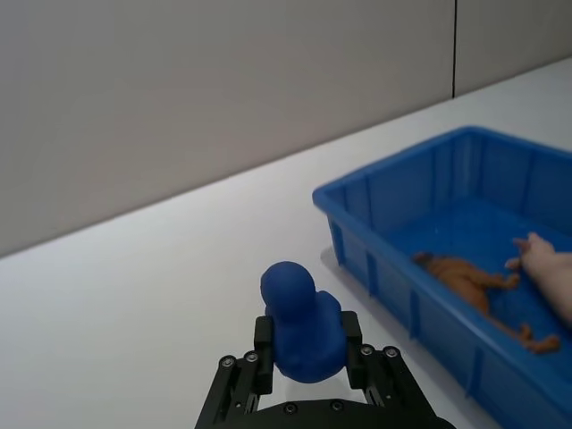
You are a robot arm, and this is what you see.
Ignore everything else; how wide is the small blue toy? Somewhere near 3.2 centimetres.
What's the real length of the small blue toy, longest dimension? Around 5.5 centimetres long.
The small blue toy or the blue box, farther from camera? The blue box is farther.
Please compute the straight-line distance between the blue box at pixel <469, 189> and the small blue toy at pixel <310, 344>. That's roughly 25.4 centimetres.
